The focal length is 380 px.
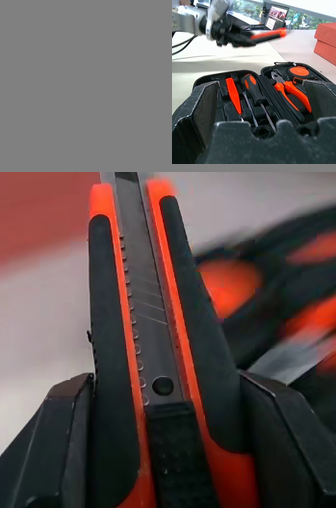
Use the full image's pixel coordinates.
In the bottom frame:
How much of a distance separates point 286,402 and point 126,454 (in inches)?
1.30

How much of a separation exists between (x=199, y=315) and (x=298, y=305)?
13.3cm

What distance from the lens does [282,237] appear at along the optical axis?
273mm

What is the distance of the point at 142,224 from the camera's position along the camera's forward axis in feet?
0.406

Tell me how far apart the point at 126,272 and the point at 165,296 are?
0.015m

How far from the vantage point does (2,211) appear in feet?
0.923

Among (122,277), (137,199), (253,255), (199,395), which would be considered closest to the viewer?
(199,395)

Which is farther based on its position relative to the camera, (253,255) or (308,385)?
(253,255)

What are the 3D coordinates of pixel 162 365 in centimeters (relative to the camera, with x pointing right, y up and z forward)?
(-0.1, -0.6, 9.2)

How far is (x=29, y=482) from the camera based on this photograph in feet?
0.189

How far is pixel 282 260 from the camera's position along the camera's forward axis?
0.253 m

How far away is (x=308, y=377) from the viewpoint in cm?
17.9

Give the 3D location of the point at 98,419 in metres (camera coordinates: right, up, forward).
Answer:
(-0.015, -0.018, 0.082)

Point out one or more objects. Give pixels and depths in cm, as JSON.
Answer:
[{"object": "knife", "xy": [146, 355], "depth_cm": 9.5}]

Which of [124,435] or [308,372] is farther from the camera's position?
[308,372]

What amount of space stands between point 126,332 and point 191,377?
0.068 feet

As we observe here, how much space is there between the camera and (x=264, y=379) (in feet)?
0.292

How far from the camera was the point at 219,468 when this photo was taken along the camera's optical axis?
77mm
